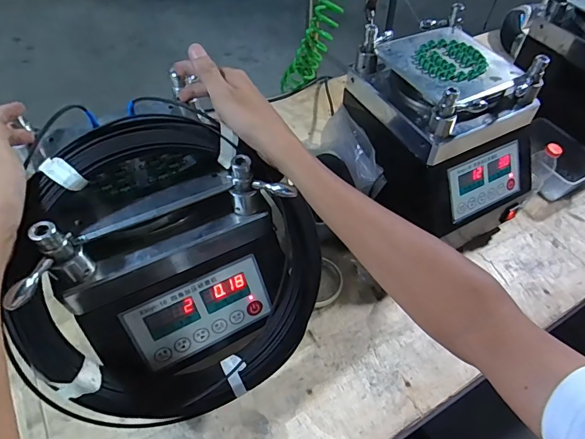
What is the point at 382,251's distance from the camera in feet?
1.171

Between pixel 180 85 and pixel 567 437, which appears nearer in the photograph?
pixel 567 437

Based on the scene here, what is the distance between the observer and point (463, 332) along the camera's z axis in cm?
31.8

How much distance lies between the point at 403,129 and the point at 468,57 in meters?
0.152

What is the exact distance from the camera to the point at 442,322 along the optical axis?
1.090ft

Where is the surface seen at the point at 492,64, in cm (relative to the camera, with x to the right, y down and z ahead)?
(29.8, -23.0, 56.8)

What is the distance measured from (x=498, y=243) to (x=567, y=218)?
0.574 ft

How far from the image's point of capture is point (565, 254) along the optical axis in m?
0.674

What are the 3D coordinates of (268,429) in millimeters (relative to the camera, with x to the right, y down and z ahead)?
(-30, 276, 518)

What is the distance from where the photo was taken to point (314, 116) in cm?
92.9

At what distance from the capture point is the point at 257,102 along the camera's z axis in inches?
15.96

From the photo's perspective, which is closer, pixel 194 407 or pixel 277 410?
pixel 194 407

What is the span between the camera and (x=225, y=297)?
18.51 inches

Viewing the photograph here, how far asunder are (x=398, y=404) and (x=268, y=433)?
180mm

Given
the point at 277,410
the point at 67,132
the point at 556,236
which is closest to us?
the point at 67,132

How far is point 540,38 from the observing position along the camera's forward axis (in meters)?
0.776

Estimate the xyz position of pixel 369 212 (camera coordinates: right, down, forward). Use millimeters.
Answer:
(72, -7, 360)

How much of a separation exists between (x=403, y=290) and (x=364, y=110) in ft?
1.204

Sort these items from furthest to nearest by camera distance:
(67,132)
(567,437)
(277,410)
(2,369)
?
(277,410)
(67,132)
(2,369)
(567,437)

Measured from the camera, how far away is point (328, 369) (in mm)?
562

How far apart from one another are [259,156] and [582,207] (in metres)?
0.703

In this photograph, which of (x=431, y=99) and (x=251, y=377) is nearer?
(x=251, y=377)

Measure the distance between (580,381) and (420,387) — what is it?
0.327m
